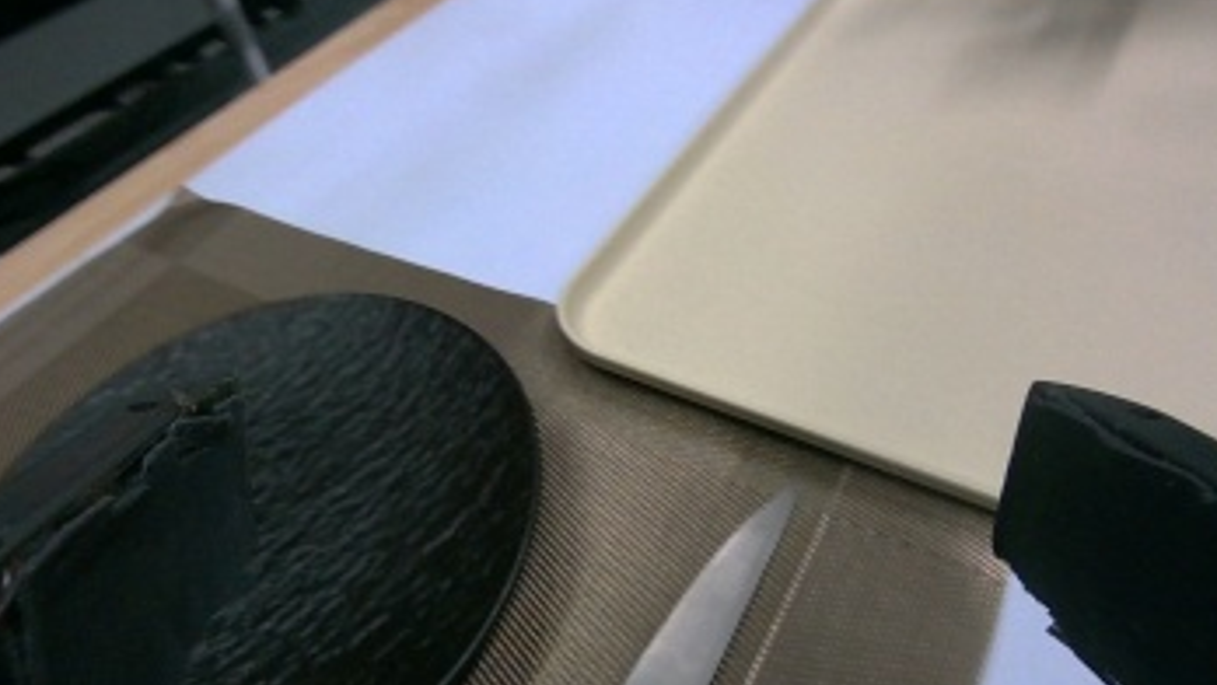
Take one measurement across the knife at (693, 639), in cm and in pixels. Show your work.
Physical size ≈ 1.8 cm
Opposite edges: (661, 623), (721, 653)
Size in pixels = √((721 - 661)² + (653 - 623)²) = 67 px
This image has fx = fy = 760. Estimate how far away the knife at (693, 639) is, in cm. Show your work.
Depth = focal length · physical size / size in pixels = 760 · 1.8 / 67 = 20.4 cm
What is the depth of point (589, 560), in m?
0.245
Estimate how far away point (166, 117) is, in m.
1.837
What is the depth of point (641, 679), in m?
0.214
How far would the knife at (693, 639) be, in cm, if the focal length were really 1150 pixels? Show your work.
Depth = focal length · physical size / size in pixels = 1150 · 1.8 / 67 = 30.9 cm
